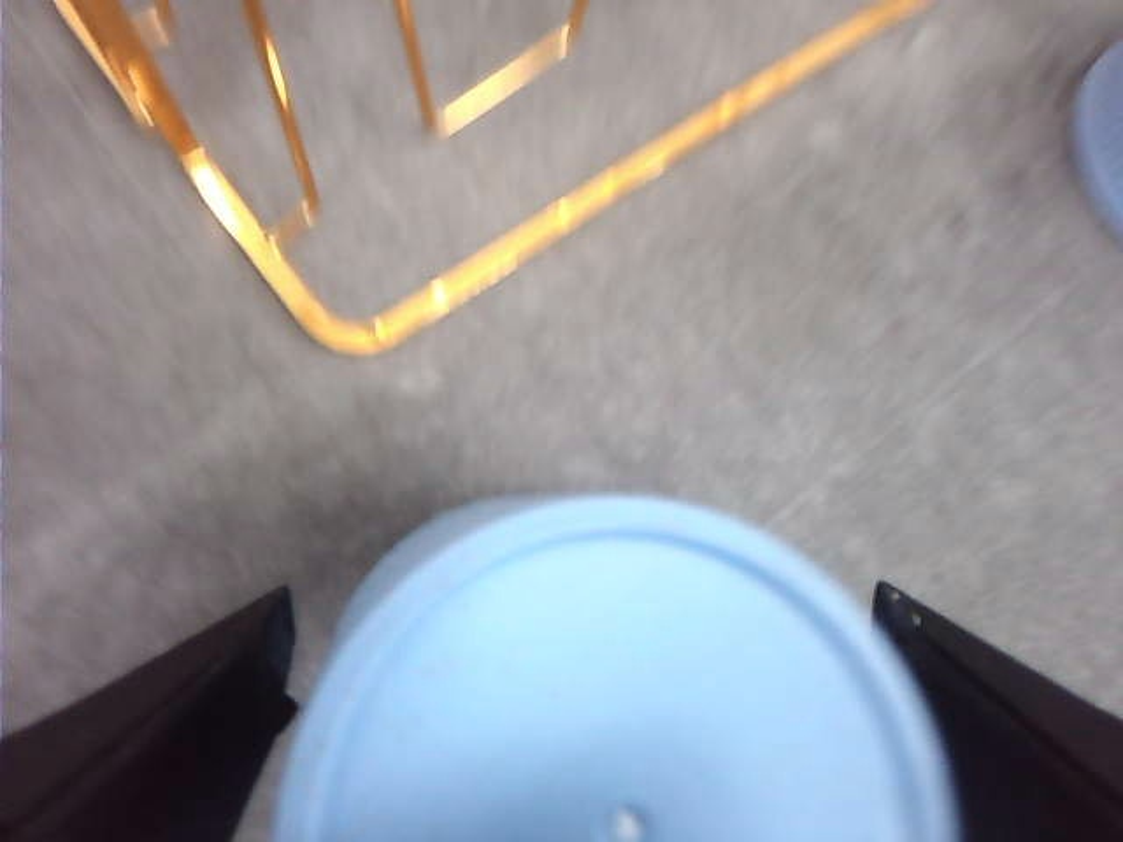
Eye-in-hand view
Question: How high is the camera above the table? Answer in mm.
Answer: 180 mm

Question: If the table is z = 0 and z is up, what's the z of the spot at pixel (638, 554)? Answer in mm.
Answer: 108 mm

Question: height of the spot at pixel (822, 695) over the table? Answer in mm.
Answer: 108 mm

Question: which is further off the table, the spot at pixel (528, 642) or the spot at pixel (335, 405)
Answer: the spot at pixel (528, 642)

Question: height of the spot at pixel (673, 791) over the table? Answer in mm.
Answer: 109 mm

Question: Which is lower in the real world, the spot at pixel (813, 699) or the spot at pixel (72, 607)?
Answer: the spot at pixel (72, 607)

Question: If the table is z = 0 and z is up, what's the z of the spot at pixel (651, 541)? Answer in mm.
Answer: 108 mm

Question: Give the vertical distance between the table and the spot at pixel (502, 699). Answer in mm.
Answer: 109 mm

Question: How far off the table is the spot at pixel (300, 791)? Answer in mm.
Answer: 109 mm

